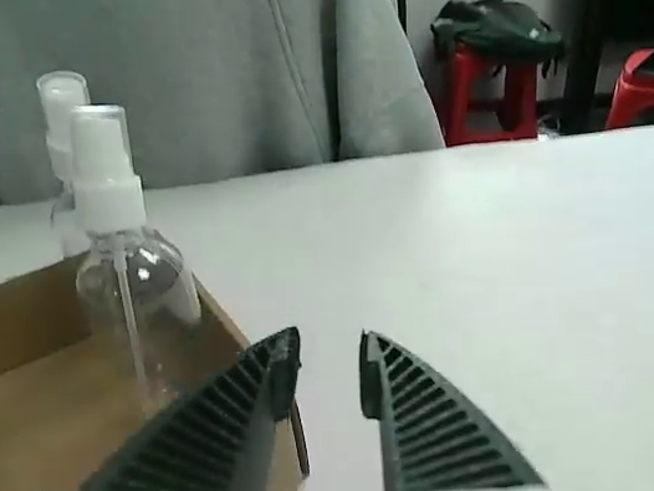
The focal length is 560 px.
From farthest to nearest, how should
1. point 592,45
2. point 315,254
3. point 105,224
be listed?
point 592,45 > point 315,254 > point 105,224

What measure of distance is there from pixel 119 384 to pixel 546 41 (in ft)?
4.24

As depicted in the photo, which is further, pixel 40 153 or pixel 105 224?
pixel 40 153

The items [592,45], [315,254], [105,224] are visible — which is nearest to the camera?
[105,224]

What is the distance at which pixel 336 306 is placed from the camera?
1.034ft

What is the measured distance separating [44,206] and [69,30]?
13.8 cm

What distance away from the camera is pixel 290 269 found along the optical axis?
34.8 cm

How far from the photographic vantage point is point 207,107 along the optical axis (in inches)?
16.65

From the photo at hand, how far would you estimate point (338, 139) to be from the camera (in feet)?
1.51

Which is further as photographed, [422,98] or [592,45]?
[592,45]

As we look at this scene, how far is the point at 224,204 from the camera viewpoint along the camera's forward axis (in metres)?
0.42

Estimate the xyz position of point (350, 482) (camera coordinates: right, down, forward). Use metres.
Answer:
(0.009, 0.096, 0.225)

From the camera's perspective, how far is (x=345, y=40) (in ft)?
1.34

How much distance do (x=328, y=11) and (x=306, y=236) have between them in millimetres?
162

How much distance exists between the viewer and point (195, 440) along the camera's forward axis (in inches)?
3.69

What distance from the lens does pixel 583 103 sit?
1633 mm

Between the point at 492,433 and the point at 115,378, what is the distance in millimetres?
236

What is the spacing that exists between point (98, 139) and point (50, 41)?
254 mm

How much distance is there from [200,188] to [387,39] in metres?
0.18

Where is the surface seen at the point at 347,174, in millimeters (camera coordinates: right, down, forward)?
(16, -56, 443)

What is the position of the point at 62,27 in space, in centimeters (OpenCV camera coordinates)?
(-18.0, -14.8, 39.2)

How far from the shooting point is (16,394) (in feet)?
0.92

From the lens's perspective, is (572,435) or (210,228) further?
(210,228)
